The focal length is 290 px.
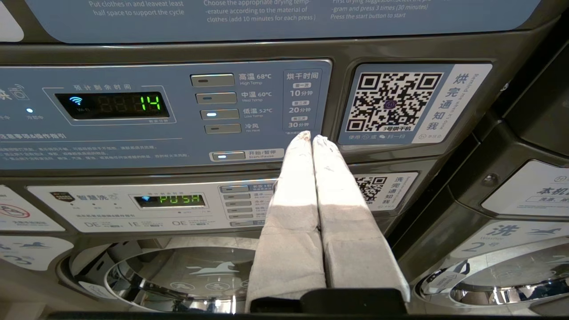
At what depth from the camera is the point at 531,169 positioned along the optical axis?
321 mm

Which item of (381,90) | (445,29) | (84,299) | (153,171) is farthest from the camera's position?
(84,299)

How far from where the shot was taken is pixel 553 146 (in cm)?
29.4

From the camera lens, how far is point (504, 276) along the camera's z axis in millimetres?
677

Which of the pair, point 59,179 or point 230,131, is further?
point 59,179

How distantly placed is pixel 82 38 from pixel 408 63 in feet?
0.662

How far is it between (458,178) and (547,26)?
0.252 meters

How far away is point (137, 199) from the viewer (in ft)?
0.997

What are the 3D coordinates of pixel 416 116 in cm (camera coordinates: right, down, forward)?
(10.9, -3.9, 24.1)

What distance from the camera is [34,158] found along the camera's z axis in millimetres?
242

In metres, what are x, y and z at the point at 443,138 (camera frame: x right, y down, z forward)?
(0.148, -0.022, 0.269)

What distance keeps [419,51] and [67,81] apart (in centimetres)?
22.8

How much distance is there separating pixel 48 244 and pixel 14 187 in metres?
0.158

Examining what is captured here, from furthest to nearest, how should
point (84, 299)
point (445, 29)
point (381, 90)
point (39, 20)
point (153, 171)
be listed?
point (84, 299) > point (153, 171) > point (381, 90) > point (445, 29) > point (39, 20)

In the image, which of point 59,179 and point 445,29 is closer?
point 445,29

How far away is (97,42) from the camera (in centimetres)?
16.7

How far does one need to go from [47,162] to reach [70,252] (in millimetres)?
242

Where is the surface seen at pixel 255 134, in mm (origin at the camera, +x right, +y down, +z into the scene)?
(-24, -23, 234)

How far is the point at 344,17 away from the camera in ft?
0.544

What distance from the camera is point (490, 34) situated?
0.185 m

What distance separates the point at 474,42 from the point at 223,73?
0.166 meters

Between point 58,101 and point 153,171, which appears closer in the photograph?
point 58,101

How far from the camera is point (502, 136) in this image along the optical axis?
0.327 meters
